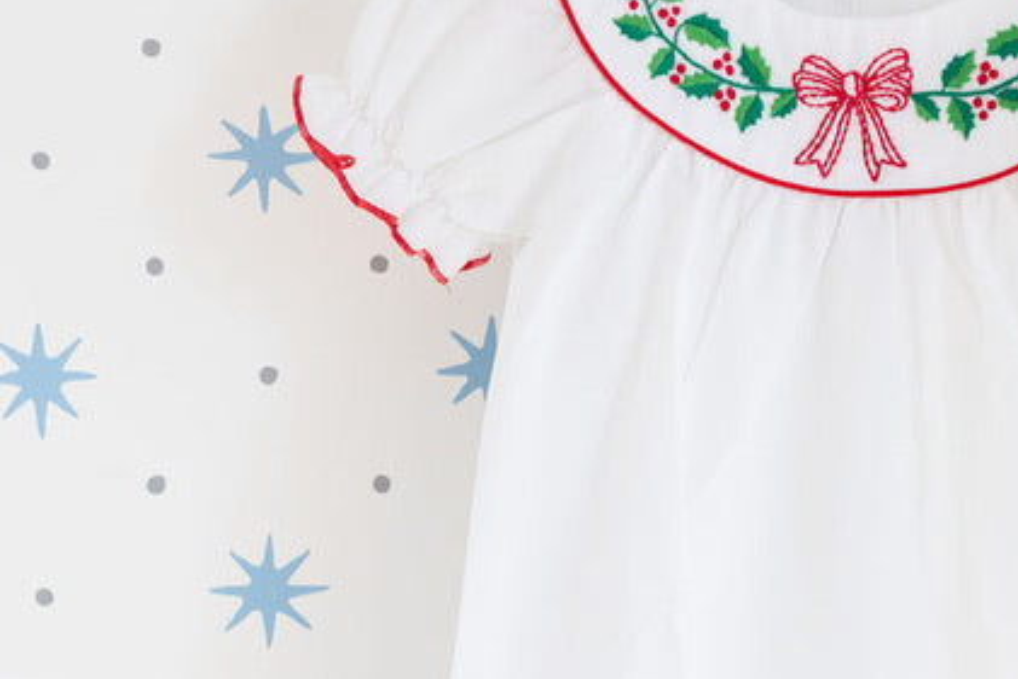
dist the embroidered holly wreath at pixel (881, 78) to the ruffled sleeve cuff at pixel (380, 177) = 17 cm
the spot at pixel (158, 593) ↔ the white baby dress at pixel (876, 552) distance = 28 cm
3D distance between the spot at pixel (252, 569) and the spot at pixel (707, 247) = 22 cm
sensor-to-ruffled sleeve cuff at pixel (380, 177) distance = 116 cm
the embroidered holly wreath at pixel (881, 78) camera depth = 116 cm
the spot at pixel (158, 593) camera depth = 127 cm
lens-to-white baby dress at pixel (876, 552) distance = 116 cm
